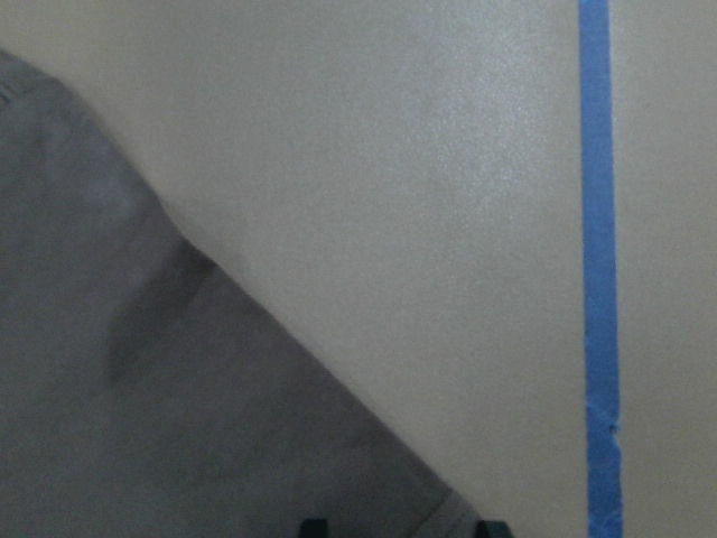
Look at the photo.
Operator: Estimate the real-world distance between the surface at [174, 432] and the surface at [90, 157].
Robot: Roughly 0.096 m.
Operator: How much distance separates the camera from the surface at [90, 157]?
Robot: Roughly 0.176 m.
Operator: Give me the depth of the surface at [132, 92].
Robot: Roughly 0.179 m.
Operator: What depth does the camera see the surface at [65, 495] at?
Robot: Roughly 0.158 m.
